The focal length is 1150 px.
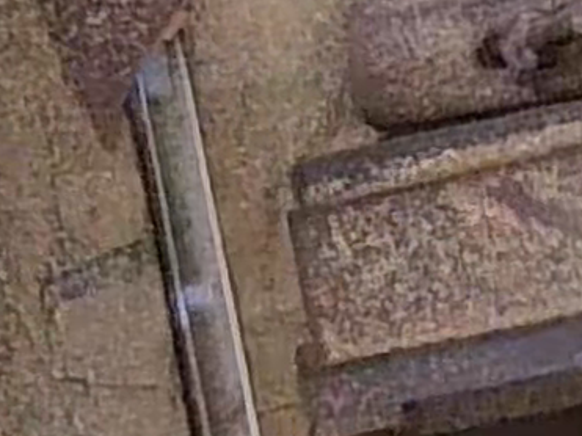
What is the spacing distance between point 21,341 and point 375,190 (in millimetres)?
143

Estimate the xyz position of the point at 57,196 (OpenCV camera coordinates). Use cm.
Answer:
(-6.5, -0.6, 32.1)

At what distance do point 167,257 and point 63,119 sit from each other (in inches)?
1.91

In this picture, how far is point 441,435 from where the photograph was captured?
0.854 feet

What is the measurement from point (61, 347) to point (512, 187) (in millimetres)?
154

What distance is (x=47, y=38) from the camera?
316 millimetres

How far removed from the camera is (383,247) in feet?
0.71

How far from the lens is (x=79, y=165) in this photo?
0.32 metres

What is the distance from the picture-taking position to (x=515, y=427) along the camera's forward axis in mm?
260

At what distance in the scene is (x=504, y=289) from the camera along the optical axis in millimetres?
218

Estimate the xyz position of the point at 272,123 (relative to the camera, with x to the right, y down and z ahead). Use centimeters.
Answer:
(-0.5, -2.7, 32.1)

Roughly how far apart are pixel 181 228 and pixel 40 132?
4.9 cm

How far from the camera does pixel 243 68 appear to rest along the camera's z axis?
0.32 meters

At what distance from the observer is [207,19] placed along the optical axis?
31.8cm

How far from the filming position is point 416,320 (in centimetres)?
21.8

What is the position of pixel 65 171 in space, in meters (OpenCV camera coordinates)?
(-0.063, -0.013, 0.321)
